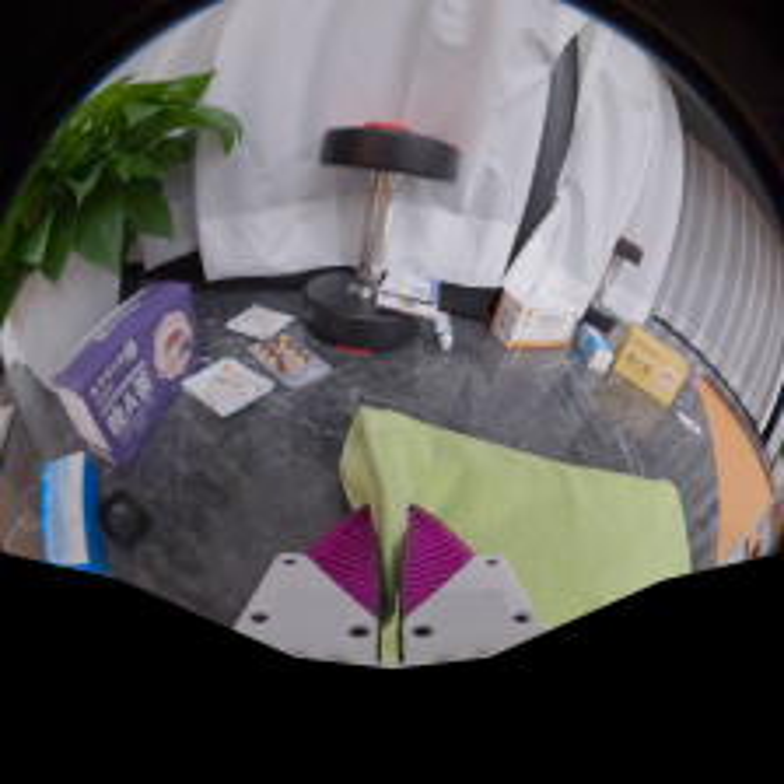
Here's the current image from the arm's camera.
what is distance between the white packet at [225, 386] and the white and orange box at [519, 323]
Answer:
404 millimetres
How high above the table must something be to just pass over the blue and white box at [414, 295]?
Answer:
78 millimetres
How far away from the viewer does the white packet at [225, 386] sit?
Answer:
276 millimetres
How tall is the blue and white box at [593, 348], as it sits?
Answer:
43 millimetres
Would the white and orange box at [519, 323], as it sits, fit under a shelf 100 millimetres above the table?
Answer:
yes
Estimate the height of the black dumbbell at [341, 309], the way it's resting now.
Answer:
253 millimetres
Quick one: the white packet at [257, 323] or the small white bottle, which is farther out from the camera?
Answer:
the small white bottle
